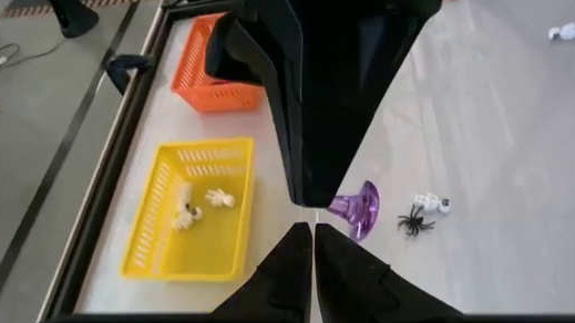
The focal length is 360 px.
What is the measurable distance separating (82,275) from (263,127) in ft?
0.888

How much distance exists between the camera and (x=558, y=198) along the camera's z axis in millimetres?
342

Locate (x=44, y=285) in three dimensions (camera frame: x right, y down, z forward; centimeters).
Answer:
(-96.0, 49.2, 136.6)

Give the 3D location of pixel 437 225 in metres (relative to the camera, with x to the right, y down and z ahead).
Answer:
(0.145, 0.062, 0.349)

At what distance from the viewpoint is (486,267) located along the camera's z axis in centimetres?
31.9

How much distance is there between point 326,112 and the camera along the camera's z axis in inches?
4.78

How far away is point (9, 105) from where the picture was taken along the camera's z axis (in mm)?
2100

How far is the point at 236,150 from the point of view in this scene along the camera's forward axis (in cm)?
39.4

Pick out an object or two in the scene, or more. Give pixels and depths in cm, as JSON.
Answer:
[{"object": "yellow basket", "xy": [194, 212], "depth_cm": 39.9}]

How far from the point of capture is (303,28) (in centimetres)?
11.3

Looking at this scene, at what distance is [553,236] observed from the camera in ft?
1.061

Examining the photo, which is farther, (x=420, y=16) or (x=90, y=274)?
(x=90, y=274)

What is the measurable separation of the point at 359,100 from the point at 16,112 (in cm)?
252.9

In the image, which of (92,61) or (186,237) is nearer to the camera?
(186,237)

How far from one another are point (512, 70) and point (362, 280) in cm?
47.0

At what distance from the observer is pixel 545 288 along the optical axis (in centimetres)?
30.1

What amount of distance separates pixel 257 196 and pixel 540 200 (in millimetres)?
283
